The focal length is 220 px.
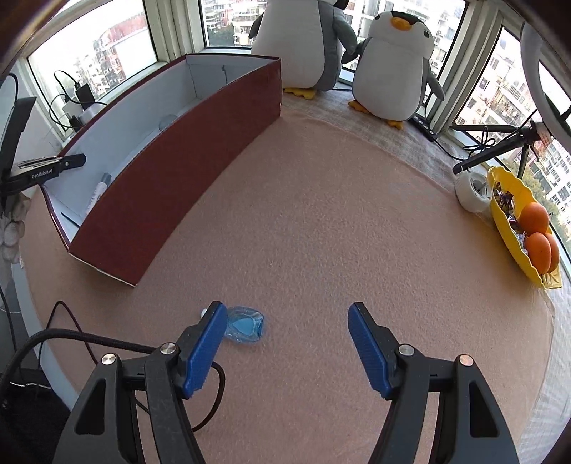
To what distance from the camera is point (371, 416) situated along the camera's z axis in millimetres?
155

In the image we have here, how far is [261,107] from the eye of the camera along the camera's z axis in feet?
0.80

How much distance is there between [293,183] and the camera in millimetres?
249

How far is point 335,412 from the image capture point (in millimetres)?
158

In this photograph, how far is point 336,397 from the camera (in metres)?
0.17

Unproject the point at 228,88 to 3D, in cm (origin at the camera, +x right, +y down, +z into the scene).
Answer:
(-5.9, -16.0, 17.3)

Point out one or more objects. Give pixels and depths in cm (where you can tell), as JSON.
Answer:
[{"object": "black cable", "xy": [71, 336]}, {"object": "small clear blue bottle", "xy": [244, 325]}, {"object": "box", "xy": [178, 161], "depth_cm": 17.6}, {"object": "white tape roll", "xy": [471, 191], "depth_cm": 21.7}]

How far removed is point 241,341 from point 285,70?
0.41m

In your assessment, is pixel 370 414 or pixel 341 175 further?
pixel 341 175

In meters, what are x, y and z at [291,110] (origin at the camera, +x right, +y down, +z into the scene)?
(0.007, -0.224, 0.310)

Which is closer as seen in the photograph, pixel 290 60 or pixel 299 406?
pixel 299 406

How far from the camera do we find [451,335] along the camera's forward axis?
18.4 cm

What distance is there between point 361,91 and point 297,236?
0.945ft

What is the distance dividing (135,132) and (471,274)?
1.767ft

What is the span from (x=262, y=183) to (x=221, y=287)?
126mm

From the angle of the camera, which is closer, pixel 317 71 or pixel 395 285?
pixel 395 285

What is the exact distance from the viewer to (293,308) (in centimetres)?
19.6

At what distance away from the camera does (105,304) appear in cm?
18.4
